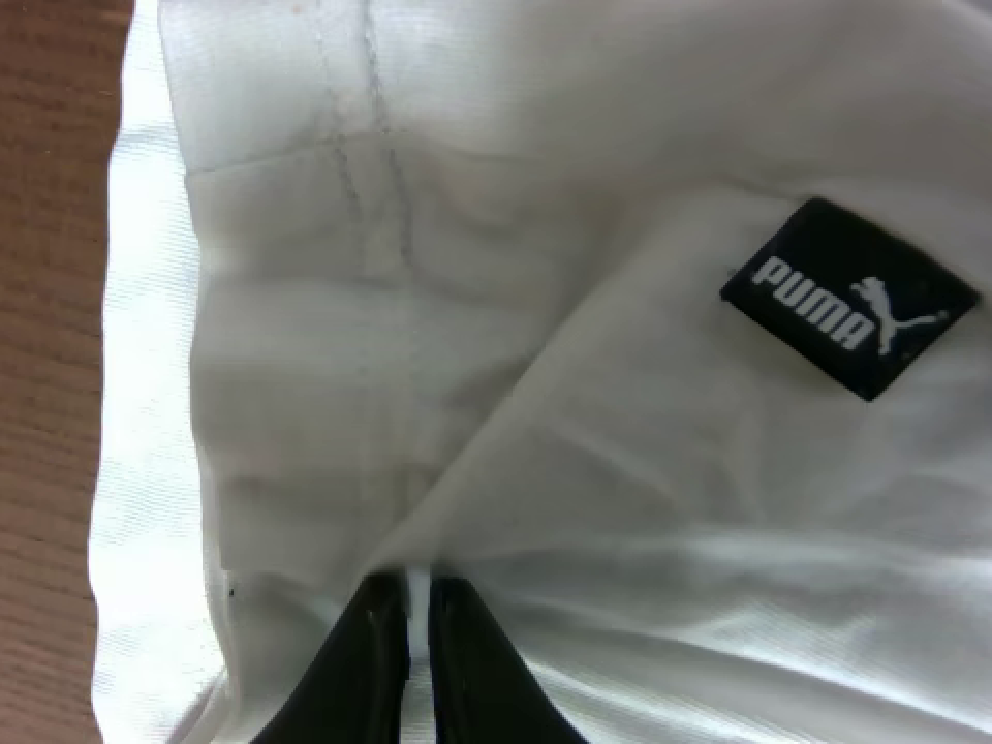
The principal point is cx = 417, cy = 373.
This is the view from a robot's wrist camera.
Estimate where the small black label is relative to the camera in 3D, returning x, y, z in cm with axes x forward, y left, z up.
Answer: (8.0, -5.1, 1.1)
